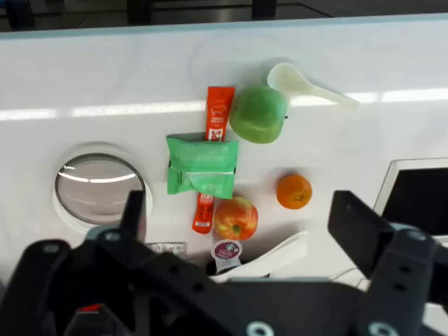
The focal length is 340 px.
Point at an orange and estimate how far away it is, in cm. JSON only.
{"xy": [293, 192], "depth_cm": 52.2}
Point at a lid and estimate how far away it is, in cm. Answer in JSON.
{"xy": [99, 189], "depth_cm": 52.7}
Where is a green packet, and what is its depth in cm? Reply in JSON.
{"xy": [202, 165], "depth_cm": 50.2}
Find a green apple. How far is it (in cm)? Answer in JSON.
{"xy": [258, 114], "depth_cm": 43.6}
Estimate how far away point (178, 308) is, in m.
0.081
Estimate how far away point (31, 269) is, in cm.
9.9
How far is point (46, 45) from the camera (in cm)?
41.6
